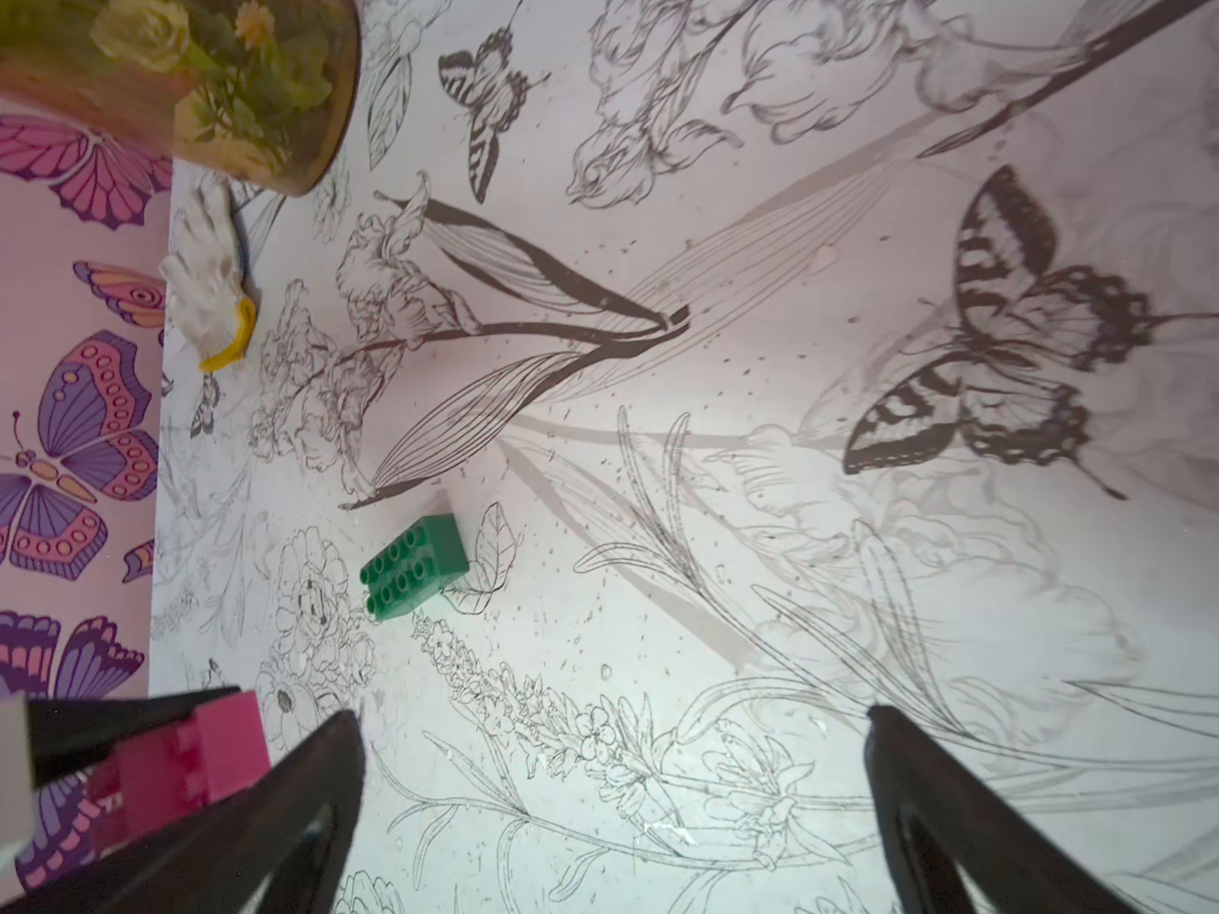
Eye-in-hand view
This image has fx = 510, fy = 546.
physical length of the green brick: 7 centimeters
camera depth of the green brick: 27 centimeters
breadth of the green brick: 3 centimeters
